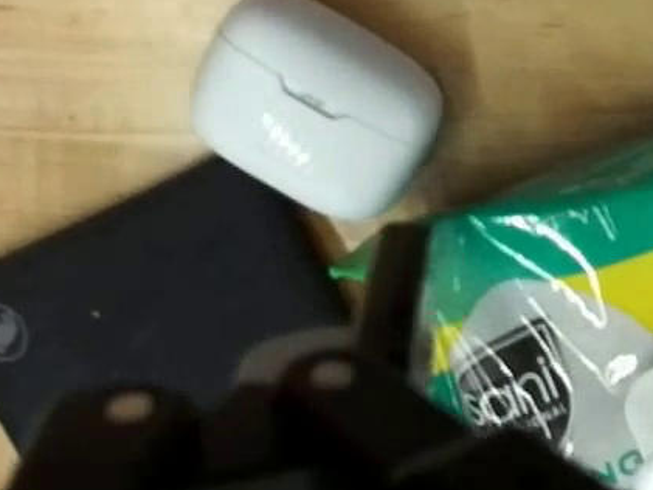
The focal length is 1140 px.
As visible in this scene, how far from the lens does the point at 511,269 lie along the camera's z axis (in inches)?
10.48

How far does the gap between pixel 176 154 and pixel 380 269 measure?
21.1cm

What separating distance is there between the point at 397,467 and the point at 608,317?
0.568 ft

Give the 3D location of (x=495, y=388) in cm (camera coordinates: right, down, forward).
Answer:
(4.1, 3.4, 27.3)

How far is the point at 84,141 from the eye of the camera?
350 mm

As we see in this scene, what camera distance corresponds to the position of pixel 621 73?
0.968 feet

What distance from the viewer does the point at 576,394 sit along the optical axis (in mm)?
267

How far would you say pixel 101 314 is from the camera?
35.0 centimetres

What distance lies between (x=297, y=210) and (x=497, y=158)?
5.8cm

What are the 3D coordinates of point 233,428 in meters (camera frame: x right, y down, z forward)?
(-0.009, 0.018, 0.119)

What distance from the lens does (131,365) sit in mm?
353

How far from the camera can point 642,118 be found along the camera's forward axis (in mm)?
297

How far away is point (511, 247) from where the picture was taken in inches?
10.47

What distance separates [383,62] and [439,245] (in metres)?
0.05

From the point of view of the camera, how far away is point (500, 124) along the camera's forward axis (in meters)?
0.31

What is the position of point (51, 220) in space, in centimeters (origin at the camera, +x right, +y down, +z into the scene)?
(-8.0, -0.8, 36.3)
